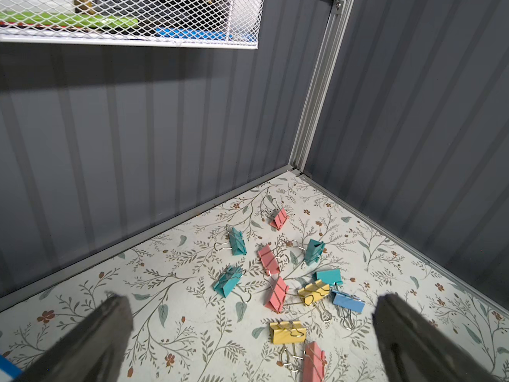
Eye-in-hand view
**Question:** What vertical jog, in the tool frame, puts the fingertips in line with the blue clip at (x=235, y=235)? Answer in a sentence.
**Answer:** It's 10.4 inches down.

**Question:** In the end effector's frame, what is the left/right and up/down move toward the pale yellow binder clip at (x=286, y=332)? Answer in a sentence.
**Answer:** You'd move 2.2 inches right and 11.6 inches down.

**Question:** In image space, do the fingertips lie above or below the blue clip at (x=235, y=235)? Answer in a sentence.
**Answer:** In the image, the fingertips are below the blue clip at (x=235, y=235).

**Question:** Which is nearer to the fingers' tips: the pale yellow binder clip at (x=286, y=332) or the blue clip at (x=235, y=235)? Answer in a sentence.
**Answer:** Closer one's the pale yellow binder clip.

